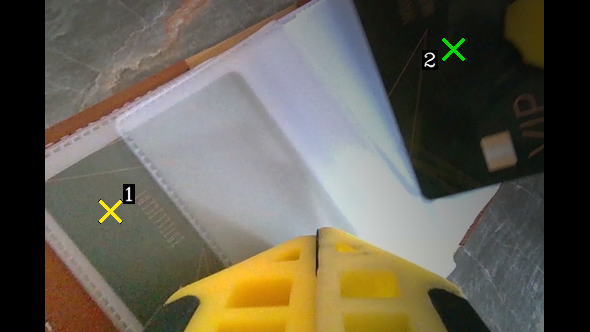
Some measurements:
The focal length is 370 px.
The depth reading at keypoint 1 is 0.085m.
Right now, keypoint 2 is 0.069m from the gripper tips.
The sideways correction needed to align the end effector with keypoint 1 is 0.050m left.
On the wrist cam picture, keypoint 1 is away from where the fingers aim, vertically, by 0.014m up.
